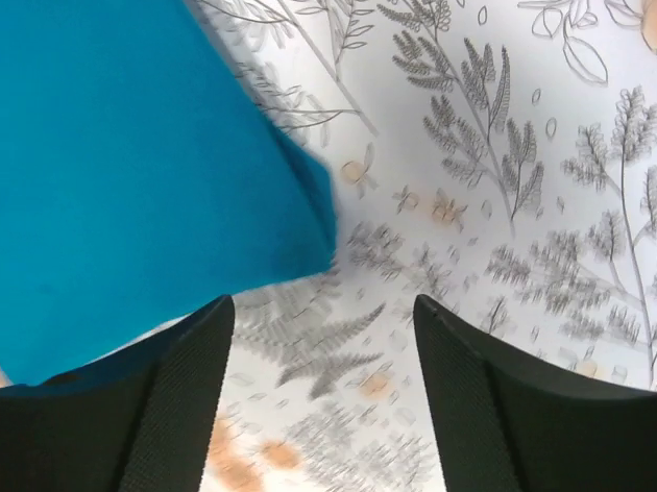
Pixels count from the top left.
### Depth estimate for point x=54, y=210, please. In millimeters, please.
It's 200 mm away.

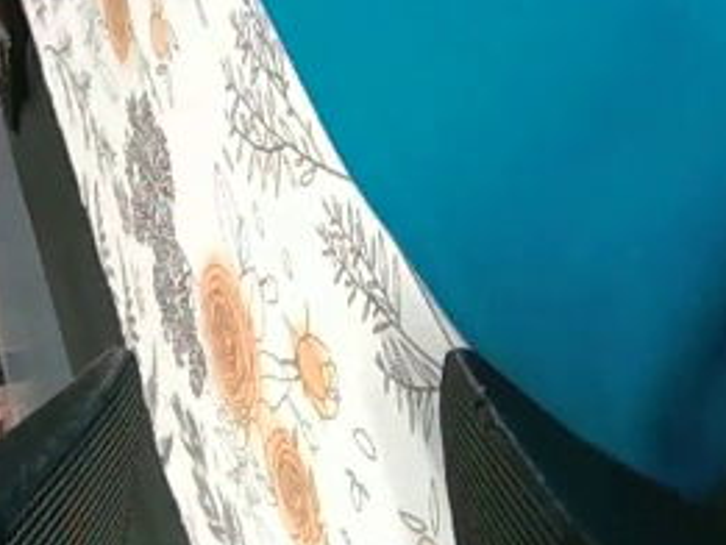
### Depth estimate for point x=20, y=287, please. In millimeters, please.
It's 664 mm away.

